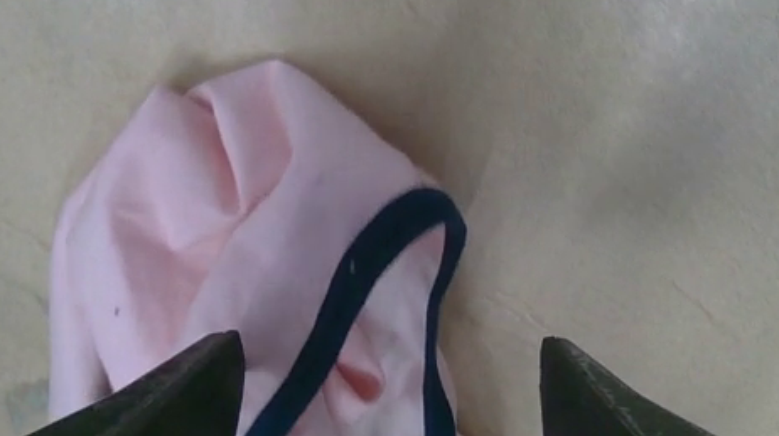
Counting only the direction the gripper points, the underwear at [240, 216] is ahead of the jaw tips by 3 cm.
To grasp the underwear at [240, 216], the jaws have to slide left.
